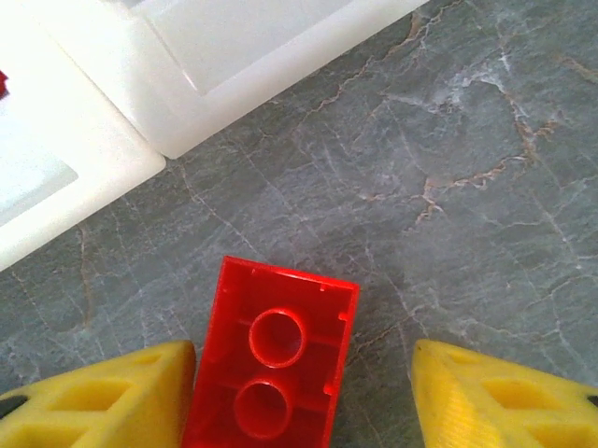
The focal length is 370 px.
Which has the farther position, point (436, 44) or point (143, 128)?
point (436, 44)

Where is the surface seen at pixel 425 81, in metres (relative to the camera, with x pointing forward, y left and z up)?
(0.107, -0.036, 0.041)

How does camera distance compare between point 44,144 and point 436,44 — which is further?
point 436,44

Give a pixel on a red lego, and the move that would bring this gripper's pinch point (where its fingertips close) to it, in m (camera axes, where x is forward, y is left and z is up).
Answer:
(276, 360), offset (-0.012, 0.006, 0.004)

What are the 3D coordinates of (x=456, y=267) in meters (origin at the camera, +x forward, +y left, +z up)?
(0.099, -0.042, -0.013)

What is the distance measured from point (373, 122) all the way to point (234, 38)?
50 mm

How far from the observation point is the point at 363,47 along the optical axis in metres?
0.11

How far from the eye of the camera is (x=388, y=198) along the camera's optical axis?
0.10m

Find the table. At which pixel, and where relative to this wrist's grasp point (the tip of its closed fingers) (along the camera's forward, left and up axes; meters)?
(448, 140), offset (0.011, -0.041, 0.058)

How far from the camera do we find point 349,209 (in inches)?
4.14

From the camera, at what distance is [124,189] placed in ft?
0.28

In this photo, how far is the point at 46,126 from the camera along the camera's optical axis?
0.07m

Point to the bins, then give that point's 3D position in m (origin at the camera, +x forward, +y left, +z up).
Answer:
(84, 159), at (0.076, 0.046, 0.013)

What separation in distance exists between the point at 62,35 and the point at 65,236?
0.07 meters

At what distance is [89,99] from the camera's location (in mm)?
68

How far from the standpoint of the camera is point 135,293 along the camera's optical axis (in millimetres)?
111

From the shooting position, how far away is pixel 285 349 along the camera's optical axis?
0.283ft

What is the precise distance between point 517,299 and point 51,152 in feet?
0.38

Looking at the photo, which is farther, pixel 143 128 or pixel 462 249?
pixel 462 249

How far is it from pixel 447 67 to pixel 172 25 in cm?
7.8
